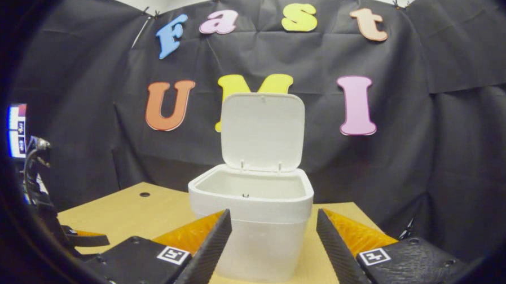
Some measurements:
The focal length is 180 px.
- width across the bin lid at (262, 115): 0.19 metres.
